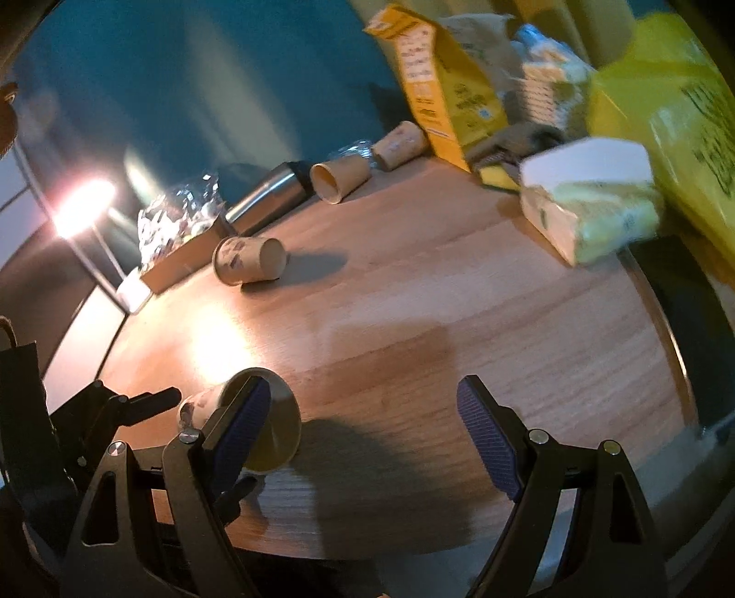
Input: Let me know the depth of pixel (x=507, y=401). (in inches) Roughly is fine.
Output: 6
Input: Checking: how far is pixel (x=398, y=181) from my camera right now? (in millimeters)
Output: 411
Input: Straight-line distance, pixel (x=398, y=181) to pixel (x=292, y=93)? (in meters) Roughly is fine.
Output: 0.29
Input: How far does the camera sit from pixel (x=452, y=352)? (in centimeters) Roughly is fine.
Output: 19
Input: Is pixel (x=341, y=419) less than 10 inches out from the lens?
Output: Yep.
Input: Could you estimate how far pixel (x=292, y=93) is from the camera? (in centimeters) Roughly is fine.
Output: 42
